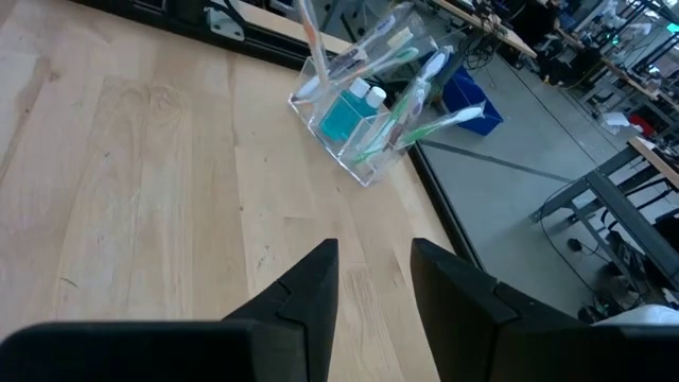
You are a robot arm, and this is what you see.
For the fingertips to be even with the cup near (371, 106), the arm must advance 389 millimeters.
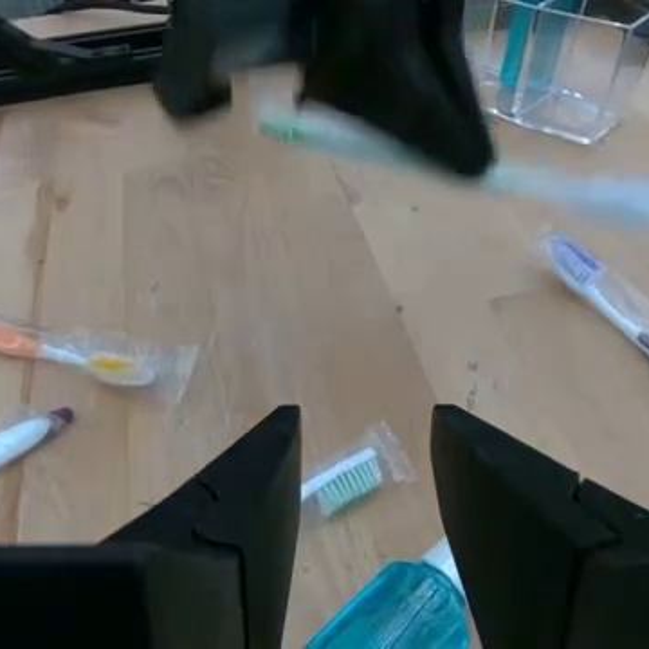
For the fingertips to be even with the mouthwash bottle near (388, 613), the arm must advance 51 millimeters.
